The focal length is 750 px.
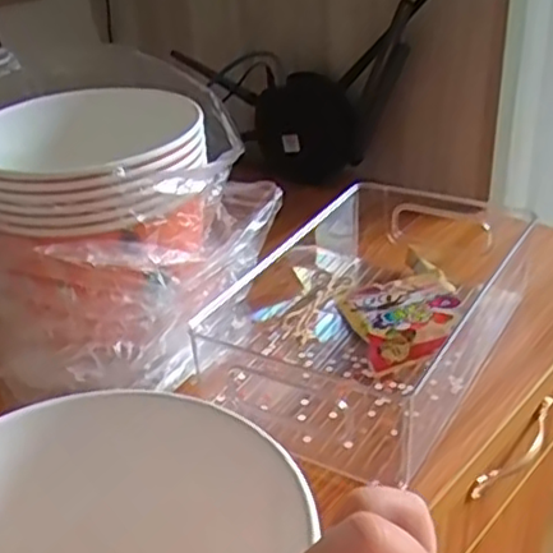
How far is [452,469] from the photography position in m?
0.468

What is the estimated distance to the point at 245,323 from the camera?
1.872 feet

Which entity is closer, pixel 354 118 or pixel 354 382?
pixel 354 382

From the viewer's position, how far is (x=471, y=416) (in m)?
0.511

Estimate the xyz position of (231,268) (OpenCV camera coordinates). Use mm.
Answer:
(-32, -5, 540)

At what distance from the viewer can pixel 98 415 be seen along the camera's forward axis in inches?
12.55

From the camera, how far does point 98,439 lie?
32.1 cm

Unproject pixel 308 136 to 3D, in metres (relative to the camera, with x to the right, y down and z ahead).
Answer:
(0.033, -0.147, 0.800)

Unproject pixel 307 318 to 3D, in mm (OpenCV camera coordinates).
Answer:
(24, 33, 586)

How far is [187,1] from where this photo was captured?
2.932 feet

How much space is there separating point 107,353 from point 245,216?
6.49 inches

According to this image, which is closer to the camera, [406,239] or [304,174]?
[406,239]

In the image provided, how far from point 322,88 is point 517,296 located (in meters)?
0.304

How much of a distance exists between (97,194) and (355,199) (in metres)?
0.273

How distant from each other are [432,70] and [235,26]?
25.5 cm

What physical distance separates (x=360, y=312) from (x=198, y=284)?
5.22 inches

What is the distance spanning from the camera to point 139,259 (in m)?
0.478

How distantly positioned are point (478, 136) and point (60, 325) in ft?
1.420

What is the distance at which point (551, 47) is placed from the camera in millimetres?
738

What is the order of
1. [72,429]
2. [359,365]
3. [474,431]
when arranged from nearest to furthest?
[72,429]
[474,431]
[359,365]

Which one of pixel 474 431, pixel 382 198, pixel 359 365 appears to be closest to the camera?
pixel 474 431

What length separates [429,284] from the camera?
1.945ft
